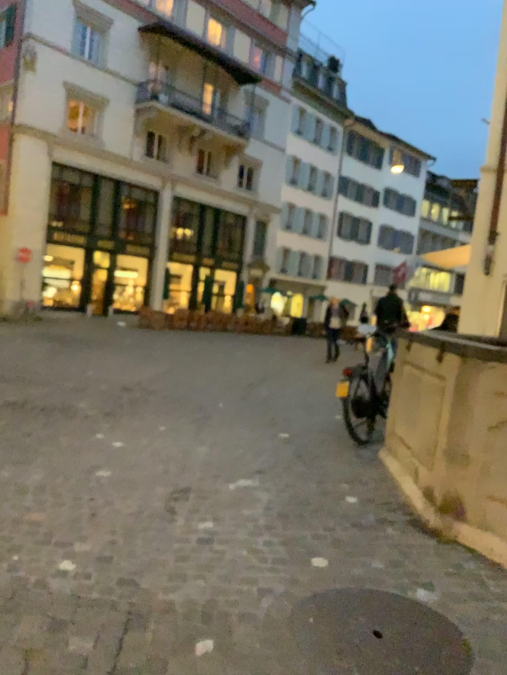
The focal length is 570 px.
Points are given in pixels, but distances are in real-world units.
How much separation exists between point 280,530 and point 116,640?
1243mm

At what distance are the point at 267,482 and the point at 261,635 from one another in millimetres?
1731

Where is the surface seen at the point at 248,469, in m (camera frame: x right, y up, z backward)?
(-0.03, -1.03, -4.20)

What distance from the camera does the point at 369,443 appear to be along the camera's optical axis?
493 centimetres

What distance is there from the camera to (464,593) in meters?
2.62

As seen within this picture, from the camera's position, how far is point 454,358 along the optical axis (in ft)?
11.0

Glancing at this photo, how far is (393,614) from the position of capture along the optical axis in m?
2.42

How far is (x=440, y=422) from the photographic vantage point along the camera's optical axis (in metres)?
3.47

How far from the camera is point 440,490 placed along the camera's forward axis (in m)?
3.39

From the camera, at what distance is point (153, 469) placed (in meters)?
4.03

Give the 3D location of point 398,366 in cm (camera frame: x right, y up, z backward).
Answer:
(113, -28, -439)

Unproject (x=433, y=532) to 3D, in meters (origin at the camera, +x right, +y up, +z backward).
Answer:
(1.03, -1.15, -3.24)

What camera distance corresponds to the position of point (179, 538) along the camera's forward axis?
3002 mm

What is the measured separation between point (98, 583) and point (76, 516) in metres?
0.70

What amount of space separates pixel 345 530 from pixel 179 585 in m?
1.10

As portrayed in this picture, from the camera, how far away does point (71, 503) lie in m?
3.29
